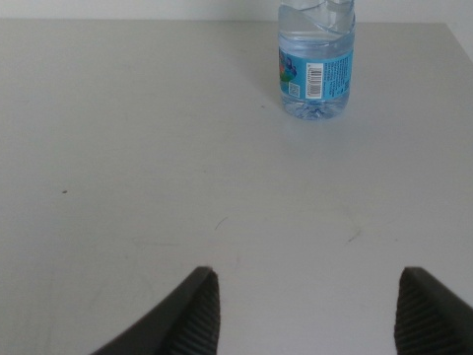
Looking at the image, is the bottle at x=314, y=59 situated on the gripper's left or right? Right.
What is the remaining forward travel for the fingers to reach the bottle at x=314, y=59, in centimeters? 28 cm.
